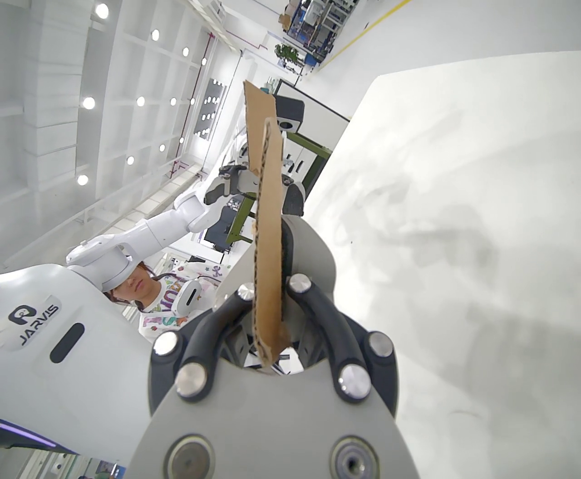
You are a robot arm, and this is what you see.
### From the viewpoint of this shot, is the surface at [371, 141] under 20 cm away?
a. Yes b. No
b

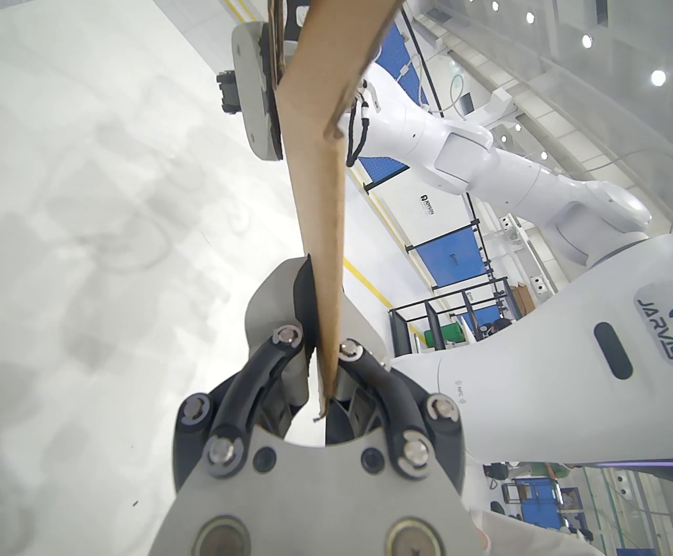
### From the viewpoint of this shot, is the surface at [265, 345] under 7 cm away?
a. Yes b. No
b

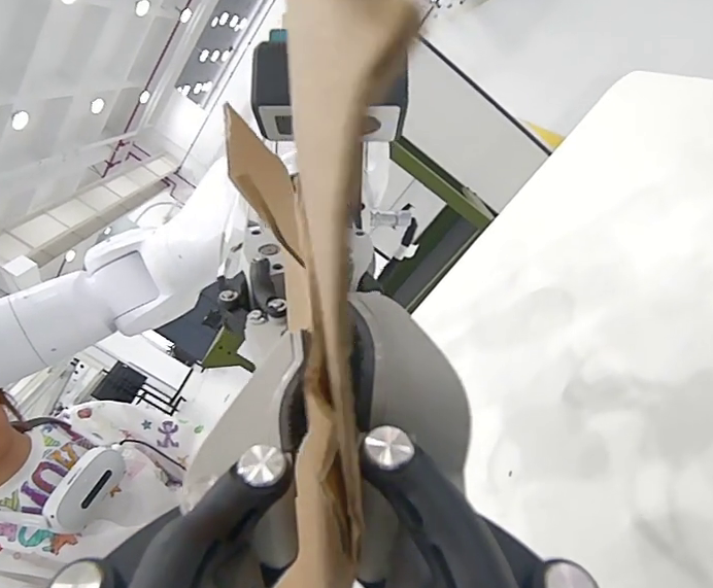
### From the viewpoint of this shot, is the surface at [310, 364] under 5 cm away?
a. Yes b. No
b

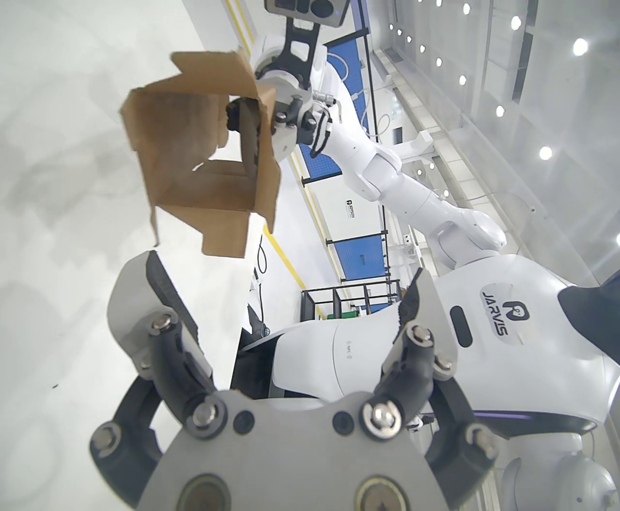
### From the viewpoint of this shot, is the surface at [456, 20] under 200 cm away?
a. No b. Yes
a

